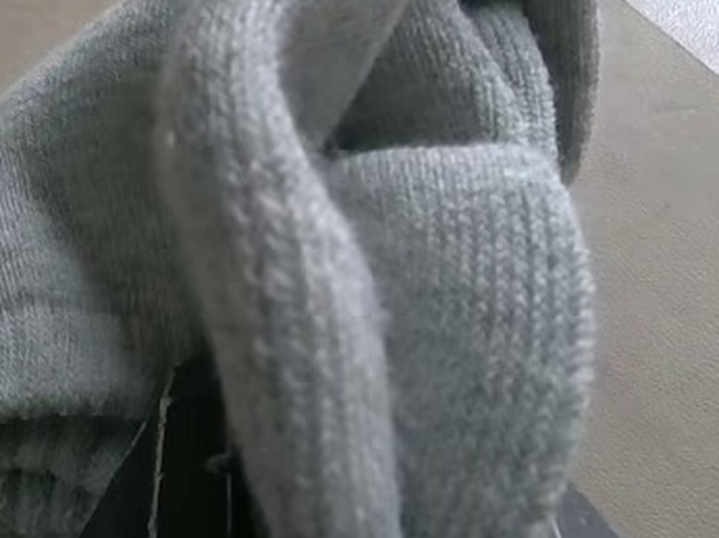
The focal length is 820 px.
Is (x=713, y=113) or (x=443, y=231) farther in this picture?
(x=713, y=113)

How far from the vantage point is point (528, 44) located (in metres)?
0.086

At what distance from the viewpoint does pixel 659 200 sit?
0.131m

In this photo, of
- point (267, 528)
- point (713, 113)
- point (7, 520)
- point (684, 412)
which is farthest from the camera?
point (713, 113)

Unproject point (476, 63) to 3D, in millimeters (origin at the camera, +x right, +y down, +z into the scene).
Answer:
(11, -19, 79)

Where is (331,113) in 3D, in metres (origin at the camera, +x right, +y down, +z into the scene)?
(-0.003, -0.015, 0.079)

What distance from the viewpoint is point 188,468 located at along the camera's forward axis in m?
0.068

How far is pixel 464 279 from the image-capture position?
63 mm

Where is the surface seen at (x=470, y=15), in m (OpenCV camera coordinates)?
(0.011, -0.026, 0.085)

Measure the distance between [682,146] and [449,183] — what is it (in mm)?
86

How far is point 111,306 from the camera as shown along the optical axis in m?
0.093

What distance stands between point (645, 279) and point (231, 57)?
0.264 ft

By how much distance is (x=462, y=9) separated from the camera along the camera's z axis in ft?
0.275

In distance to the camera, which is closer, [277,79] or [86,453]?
[277,79]

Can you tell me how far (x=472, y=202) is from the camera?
0.065 m

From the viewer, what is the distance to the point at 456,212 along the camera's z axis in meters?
0.065

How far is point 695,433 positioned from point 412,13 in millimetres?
65

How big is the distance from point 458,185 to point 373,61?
0.068 feet

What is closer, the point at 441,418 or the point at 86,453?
the point at 441,418

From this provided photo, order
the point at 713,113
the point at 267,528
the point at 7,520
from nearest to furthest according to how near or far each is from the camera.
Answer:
the point at 267,528 → the point at 7,520 → the point at 713,113

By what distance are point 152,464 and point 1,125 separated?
5.5 cm

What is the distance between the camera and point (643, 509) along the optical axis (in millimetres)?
103
